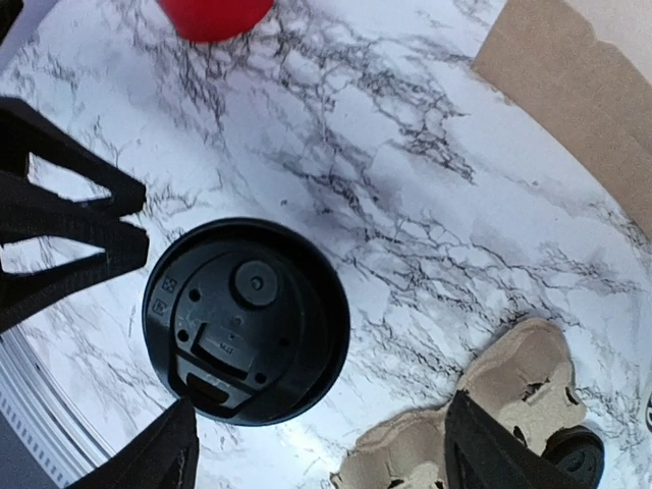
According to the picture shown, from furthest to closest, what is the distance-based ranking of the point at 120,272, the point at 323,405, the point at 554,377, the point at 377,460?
the point at 323,405 → the point at 377,460 → the point at 554,377 → the point at 120,272

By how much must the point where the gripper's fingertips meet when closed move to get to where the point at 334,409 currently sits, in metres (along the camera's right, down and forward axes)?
(0.011, 0.072, 0.146)

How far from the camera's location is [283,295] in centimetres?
12.6

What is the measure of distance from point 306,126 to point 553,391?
10.27 inches

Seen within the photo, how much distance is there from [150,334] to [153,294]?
16 mm

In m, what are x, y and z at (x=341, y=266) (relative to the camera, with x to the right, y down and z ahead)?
(0.017, 0.018, 0.249)

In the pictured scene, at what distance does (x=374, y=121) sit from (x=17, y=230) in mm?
240

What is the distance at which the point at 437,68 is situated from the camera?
25.8 cm

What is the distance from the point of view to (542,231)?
0.784 ft

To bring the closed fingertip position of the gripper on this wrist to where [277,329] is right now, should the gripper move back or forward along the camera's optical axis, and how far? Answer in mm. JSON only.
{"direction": "forward", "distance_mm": 31}

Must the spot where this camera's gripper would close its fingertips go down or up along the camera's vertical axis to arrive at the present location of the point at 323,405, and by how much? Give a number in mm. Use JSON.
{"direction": "down", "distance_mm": 69}

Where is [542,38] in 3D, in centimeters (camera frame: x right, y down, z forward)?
(14.7, -13.3, 17.1)

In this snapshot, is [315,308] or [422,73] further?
[422,73]

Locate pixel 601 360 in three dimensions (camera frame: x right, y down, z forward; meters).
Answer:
(0.245, 0.102, 0.223)

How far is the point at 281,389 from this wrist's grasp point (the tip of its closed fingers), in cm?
3.3

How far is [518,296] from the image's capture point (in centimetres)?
23.6

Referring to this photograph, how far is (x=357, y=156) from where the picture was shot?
0.256 m

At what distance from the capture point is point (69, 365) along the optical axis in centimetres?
26.0

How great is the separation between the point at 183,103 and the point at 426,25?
224 mm

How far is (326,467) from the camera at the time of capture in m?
0.235

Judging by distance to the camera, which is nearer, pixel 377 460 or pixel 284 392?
pixel 284 392

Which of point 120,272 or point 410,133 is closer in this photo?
point 120,272

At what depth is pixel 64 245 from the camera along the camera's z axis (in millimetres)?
271

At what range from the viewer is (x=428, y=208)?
0.814ft

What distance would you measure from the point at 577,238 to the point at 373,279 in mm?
177

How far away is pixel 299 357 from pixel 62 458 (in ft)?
1.142

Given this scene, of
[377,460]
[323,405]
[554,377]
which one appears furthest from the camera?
[323,405]
